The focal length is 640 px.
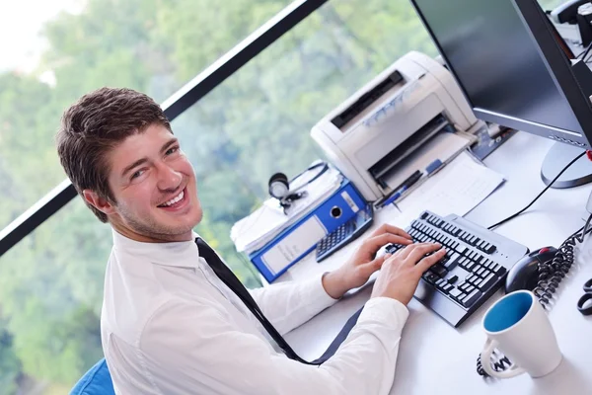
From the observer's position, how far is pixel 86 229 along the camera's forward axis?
268cm

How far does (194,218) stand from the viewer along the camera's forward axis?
1.38m

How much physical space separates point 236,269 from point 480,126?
1.24 metres

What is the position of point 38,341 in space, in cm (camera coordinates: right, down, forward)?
(-110, 62, 275)

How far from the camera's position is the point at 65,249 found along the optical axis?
266cm

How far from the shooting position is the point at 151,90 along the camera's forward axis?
8.89 ft

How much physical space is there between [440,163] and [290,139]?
1090 millimetres

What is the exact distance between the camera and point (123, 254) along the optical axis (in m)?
1.29

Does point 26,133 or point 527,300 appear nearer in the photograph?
point 527,300

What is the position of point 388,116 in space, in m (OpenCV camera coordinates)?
(0.26, -0.23, 1.82)

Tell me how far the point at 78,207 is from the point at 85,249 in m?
0.23

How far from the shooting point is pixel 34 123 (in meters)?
2.68

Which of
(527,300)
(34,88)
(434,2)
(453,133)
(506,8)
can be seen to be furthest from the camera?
(34,88)

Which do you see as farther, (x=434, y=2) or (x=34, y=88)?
(x=34, y=88)

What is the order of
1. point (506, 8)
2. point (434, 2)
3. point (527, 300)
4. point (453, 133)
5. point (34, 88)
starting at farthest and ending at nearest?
point (34, 88)
point (453, 133)
point (434, 2)
point (506, 8)
point (527, 300)

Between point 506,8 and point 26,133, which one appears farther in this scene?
point 26,133

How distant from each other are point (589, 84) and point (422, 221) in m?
0.53

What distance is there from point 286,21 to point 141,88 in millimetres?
744

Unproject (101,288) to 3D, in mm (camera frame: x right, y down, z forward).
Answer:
(-851, 398, 2795)

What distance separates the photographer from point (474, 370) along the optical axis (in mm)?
1015

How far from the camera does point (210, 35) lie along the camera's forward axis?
2.75 meters

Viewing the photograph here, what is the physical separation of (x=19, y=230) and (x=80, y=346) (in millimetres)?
767

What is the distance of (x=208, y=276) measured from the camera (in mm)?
1400
